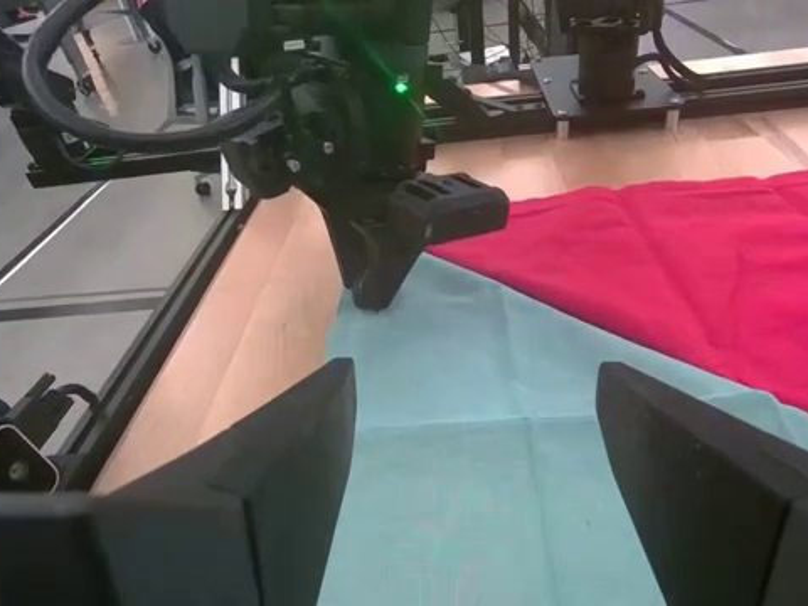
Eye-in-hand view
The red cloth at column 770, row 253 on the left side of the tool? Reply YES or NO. NO
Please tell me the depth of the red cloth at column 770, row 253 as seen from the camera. 35.1cm.
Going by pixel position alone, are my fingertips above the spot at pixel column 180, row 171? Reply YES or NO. NO.
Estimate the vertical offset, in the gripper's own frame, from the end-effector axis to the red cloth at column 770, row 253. 3.9cm down.
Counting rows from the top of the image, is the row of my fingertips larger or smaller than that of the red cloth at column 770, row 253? Larger.
